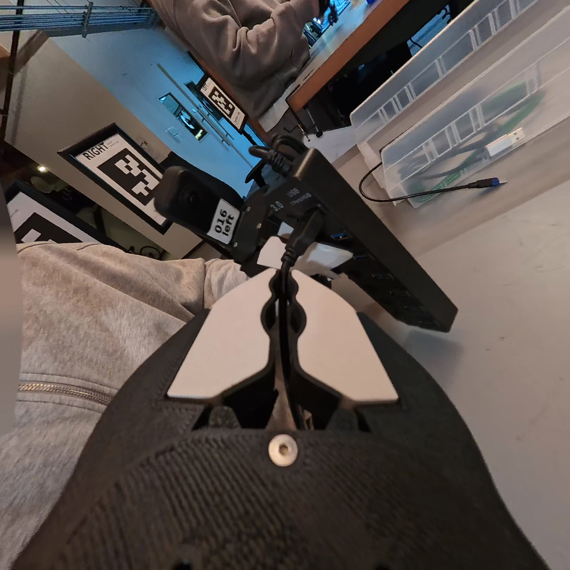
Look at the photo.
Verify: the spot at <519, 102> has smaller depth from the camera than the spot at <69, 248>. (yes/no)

yes

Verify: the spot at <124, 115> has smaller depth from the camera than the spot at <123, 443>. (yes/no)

no

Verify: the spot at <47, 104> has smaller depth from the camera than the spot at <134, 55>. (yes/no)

yes

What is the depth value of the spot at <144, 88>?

11.9 feet

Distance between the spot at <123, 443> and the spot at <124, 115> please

14.8 feet

